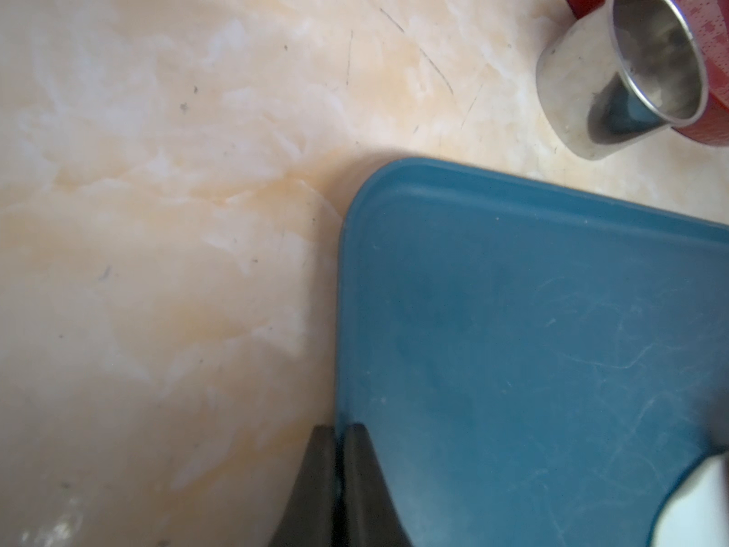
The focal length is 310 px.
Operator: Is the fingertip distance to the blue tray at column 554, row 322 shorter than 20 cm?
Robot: yes
